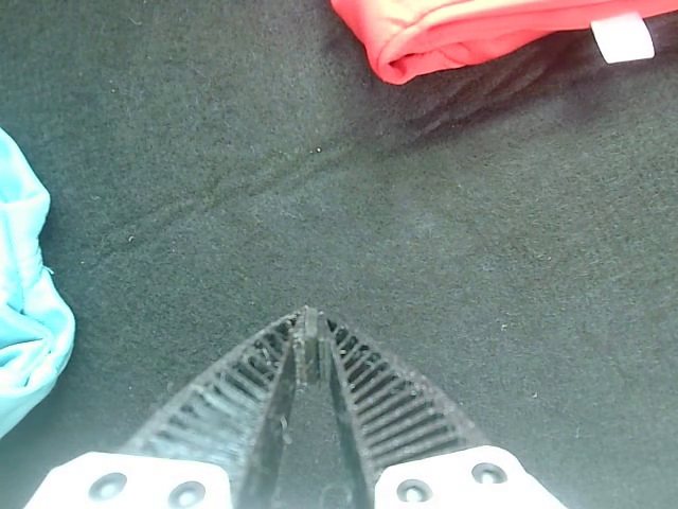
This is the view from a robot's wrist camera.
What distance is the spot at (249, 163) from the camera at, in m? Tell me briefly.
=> About 0.178 m from the camera.
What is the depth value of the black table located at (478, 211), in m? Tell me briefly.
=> That's 0.167 m.
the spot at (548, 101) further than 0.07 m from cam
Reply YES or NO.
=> YES.
